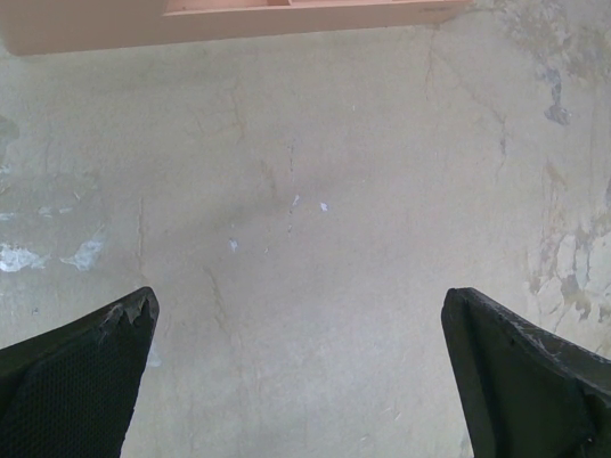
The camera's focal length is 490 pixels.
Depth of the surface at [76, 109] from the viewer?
About 29.7 cm.

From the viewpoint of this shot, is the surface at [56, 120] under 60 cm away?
Yes.

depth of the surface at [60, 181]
About 29.1 cm.

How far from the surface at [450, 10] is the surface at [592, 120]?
About 20.8 cm.

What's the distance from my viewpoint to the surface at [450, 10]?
About 38.4 cm.

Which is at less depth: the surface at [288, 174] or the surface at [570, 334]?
The surface at [288, 174].

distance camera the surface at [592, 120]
About 47.6 cm.

